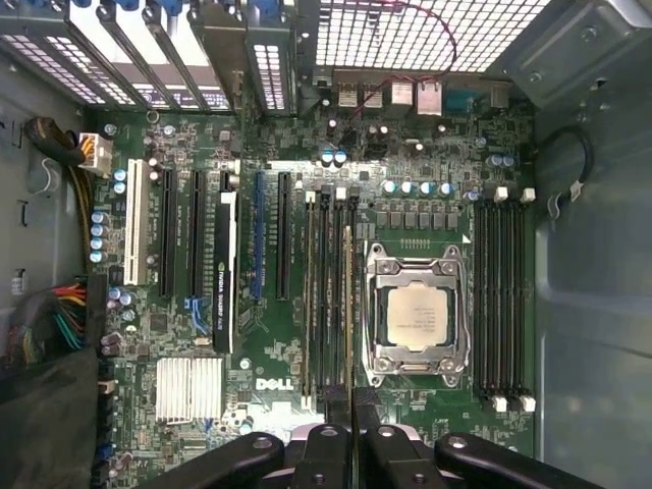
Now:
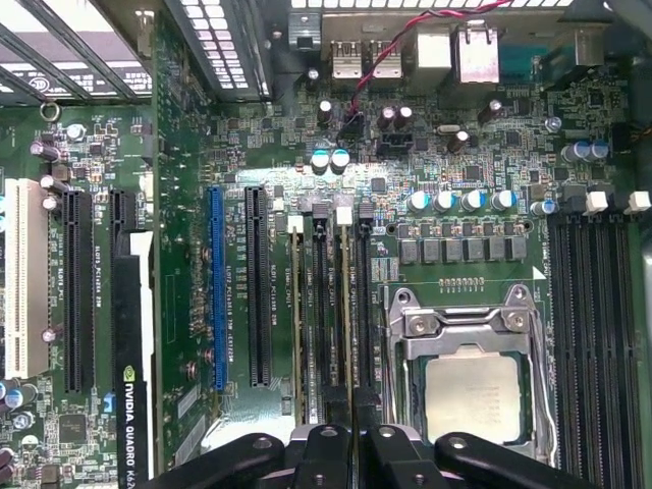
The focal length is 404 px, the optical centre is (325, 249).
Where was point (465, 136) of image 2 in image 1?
[420, 147]
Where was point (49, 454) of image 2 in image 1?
[143, 338]
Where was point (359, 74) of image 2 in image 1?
[355, 104]
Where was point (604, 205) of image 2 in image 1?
[505, 195]
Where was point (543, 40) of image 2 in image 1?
[473, 88]
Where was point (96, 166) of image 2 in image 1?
[180, 154]
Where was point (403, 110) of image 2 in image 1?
[382, 128]
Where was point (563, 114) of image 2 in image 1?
[488, 136]
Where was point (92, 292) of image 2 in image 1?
[175, 236]
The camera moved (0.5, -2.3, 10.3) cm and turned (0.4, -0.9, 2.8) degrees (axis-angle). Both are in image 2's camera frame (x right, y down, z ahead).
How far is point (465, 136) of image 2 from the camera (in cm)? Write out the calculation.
Same point in image 1: (420, 147)
Lens distortion: small
With the camera's turn undone = (420, 147) rotated by (-0.4, 0.9, -2.8) degrees = (421, 145)
Parallax in x = 421 - 465 = -44 px
Pixels from centre = 421 - 325 = 96 px
Depth = (focal length * move right - pixels from centre * move ahead) / parallax = (404 * 0.5 - 96 * 10.3) / (-44) = (202 - 988.8) / (-44) = -786.8 / (-44) = 17.9 cm
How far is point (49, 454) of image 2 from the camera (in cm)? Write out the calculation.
Same point in image 1: (143, 338)
Lens distortion: small
With the camera's turn undone = (143, 338) rotated by (-0.4, 0.9, -2.8) degrees = (155, 349)
Parallax in x = 155 - 49 = 106 px
Pixels from centre = 155 - 325 = -170 px
Depth = (focal length * move right - pixels from centre * move ahead) / parallax = (404 * 0.5 - (-170) * 10.3) / 106 = (202 - (-1751)) / 106 = 1953 / 106 = 18.4 cm
